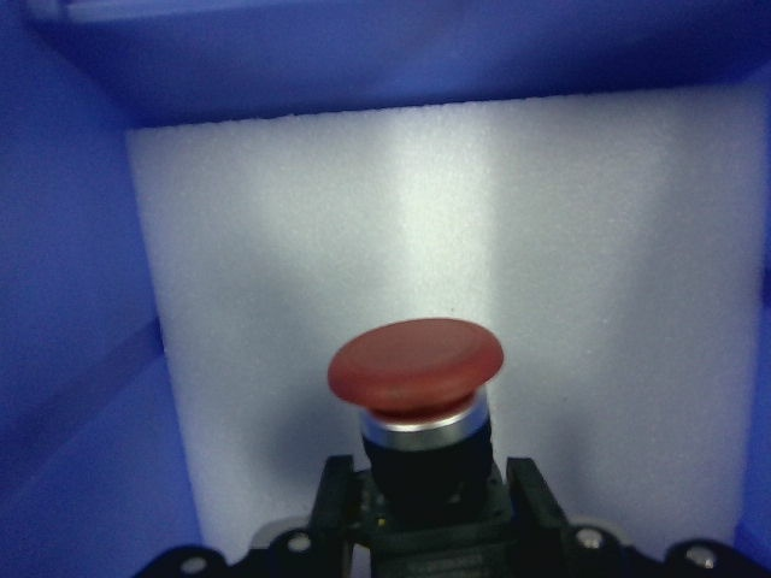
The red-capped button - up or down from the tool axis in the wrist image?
up
